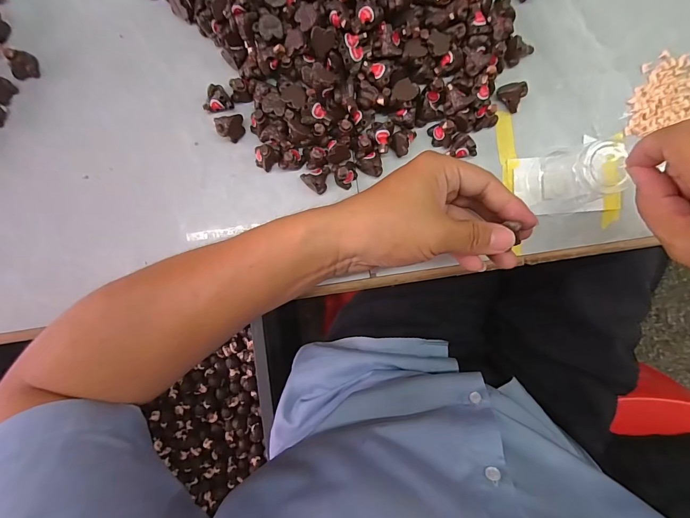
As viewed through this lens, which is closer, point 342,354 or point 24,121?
point 24,121

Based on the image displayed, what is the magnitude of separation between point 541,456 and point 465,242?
0.679 feet

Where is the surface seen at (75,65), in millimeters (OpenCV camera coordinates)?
(-225, -162, 292)

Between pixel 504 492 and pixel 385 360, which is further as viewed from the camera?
pixel 385 360

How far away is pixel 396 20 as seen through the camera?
281 millimetres

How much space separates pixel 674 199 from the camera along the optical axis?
0.21m

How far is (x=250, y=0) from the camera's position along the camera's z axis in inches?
10.71

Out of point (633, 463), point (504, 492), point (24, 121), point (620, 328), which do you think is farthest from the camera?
point (633, 463)

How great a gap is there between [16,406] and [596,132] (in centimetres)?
48.7

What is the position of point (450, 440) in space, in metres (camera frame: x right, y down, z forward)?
(0.090, 0.155, 0.298)

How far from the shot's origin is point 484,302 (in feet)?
1.42

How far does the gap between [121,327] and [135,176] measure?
0.13 m

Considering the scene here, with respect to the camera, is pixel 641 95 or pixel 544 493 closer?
pixel 544 493

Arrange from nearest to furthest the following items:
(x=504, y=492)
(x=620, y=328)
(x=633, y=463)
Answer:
(x=504, y=492) → (x=620, y=328) → (x=633, y=463)

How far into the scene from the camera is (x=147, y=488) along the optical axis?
0.22 metres

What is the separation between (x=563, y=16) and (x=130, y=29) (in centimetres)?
36.9

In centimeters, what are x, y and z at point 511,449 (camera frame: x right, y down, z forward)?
(13.9, 15.9, 29.2)

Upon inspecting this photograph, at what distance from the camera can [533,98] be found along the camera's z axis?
302mm

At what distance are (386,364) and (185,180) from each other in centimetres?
29.3

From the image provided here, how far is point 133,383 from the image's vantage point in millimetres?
249

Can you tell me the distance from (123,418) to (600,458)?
49.1 cm

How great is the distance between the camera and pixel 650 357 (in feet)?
3.46

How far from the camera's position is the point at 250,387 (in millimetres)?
646
